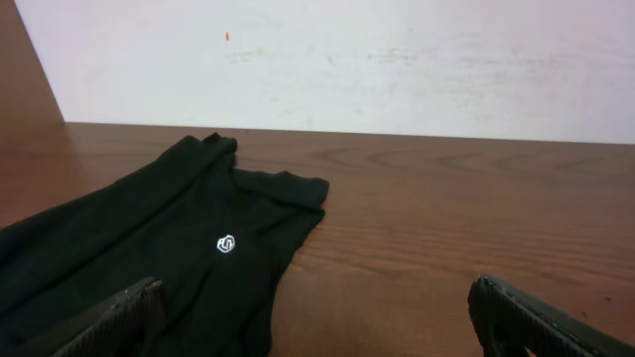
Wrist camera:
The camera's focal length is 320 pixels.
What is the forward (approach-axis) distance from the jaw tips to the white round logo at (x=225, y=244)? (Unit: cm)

17.6 cm

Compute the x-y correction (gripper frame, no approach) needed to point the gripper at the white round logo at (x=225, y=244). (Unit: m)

Left 0.089 m, down 0.118 m

